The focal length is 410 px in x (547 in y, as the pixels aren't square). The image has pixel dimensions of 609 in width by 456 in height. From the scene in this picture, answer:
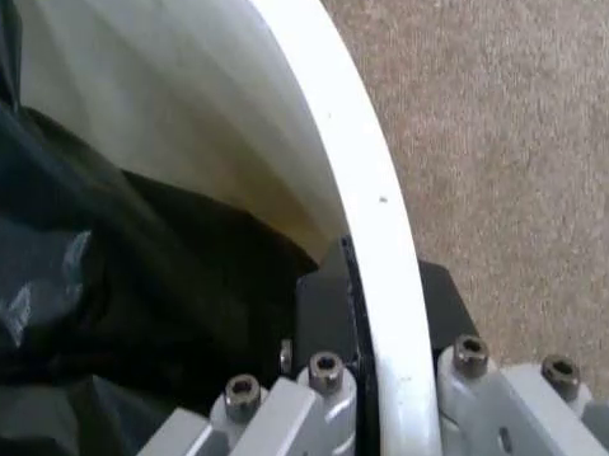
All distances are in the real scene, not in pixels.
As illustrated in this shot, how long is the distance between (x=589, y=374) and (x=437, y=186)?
161mm

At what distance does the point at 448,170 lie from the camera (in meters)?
0.363

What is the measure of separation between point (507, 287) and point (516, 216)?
1.82 inches

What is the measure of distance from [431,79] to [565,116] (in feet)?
0.374

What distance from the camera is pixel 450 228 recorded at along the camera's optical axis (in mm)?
353

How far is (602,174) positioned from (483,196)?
0.091 metres

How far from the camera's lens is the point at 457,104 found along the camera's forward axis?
0.372 meters

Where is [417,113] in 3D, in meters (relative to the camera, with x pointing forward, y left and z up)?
(0.380, -0.104, 0.078)

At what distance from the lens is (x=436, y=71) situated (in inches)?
15.04

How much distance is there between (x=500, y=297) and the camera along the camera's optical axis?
0.331 m

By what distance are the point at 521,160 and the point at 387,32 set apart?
15.4 cm

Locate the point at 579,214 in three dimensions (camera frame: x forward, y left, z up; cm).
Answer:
(32.5, -22.2, 0.9)

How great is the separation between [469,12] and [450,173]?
0.118 metres

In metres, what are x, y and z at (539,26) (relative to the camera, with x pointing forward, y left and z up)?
(0.364, -0.208, 0.134)

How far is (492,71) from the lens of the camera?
0.368 m

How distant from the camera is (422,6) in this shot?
396mm

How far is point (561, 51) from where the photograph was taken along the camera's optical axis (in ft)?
1.162

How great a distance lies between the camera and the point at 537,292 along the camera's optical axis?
32.3cm
